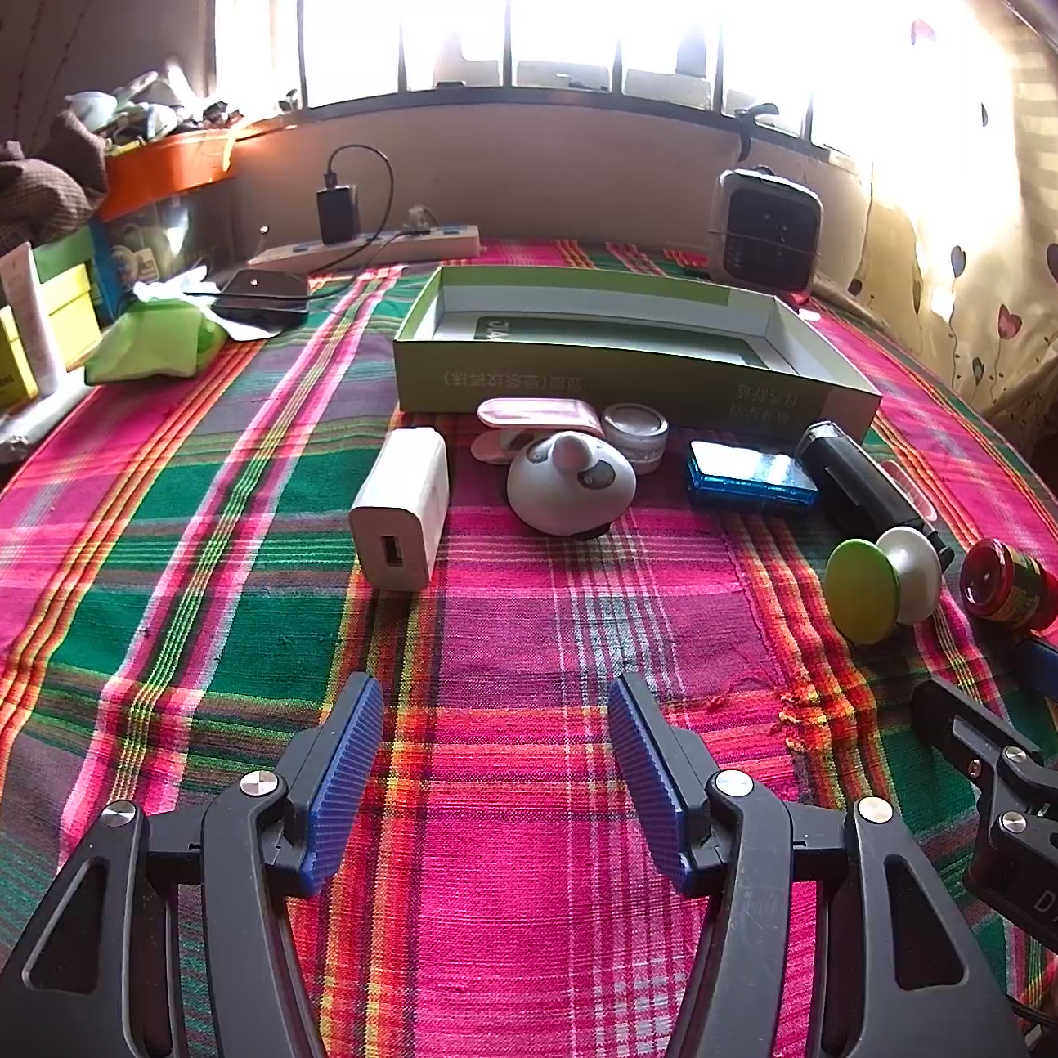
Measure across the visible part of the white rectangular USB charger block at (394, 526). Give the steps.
Real span ≈ 5.1 cm
Edge pixels: (379, 589), (419, 427)
Span in pixels = √((419 - 379)² + (589 - 427)²) = 167 px
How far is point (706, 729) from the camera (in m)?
0.118
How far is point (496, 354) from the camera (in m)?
0.197
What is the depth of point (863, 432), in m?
0.205
